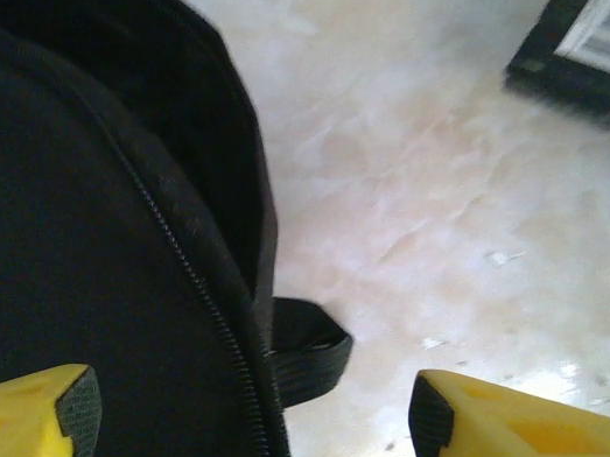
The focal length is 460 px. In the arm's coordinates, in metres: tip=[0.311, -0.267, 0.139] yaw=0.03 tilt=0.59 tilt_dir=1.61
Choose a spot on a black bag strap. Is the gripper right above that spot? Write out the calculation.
Black bag strap: pixel (311, 347)
Where the gripper would land: (254, 363)
Error right in the image ≈ 0.025 m
Error up in the image ≈ -0.006 m, after correcting for the viewing angle (in raw pixels, the point is above the landing spot)
Image right, in the arm's axes = (cos(yaw), sin(yaw)) = (cos(0.03), sin(0.03)) = (1.000, 0.030)
Image up, in the arm's axes = (-sin(yaw), cos(yaw)) = (-0.030, 1.000)
Move = error right × image right + error up × image up = 0.025 × (1.000, 0.030) + (-0.006) × (-0.030, 1.000) = (0.025, -0.005) m
New position = tip + move = (0.311, -0.267) + (0.025, -0.005) = (0.336, -0.272) m
Length of the move = √(0.025² + (-0.005)²) = 0.025 m
Lined up (within 0.02 m)? 0.025 ≥ 0.02, so no
